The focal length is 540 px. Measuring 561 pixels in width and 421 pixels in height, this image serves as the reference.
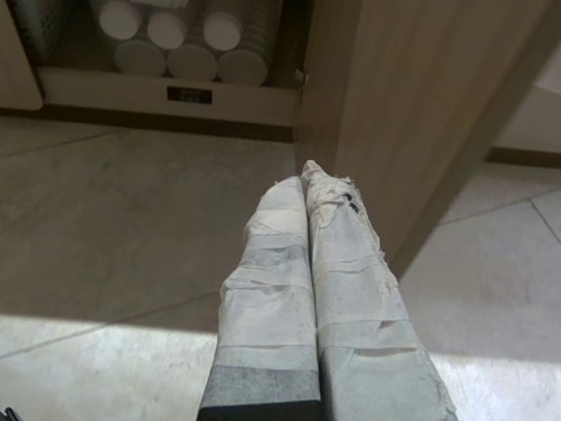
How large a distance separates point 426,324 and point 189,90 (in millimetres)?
492

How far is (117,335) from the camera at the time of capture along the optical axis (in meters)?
0.705

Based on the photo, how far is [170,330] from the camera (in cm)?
71.6

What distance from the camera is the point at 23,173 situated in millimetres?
831

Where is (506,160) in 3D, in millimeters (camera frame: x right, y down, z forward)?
(388, -85, 942)

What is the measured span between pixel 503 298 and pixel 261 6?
0.543 meters

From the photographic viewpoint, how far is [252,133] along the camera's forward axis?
907mm

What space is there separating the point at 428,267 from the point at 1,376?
1.994 feet

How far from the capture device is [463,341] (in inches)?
29.97

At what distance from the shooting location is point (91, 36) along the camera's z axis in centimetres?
87.1

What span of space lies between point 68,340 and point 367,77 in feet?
1.682

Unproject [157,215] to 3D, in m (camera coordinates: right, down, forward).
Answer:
(-0.187, 0.009, 0.813)

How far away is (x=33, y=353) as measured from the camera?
681 mm

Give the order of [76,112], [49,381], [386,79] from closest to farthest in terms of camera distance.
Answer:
[386,79] < [49,381] < [76,112]

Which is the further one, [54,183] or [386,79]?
[54,183]

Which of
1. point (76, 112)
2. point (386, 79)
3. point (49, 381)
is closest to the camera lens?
point (386, 79)

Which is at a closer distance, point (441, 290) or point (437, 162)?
point (437, 162)

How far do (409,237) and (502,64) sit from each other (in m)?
0.146

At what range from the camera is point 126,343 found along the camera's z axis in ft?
2.298

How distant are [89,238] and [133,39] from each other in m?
0.299

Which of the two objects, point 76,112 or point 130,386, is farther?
point 76,112

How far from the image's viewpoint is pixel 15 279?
73.4 cm

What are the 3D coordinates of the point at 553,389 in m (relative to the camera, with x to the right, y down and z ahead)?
(0.371, 0.244, 0.739)
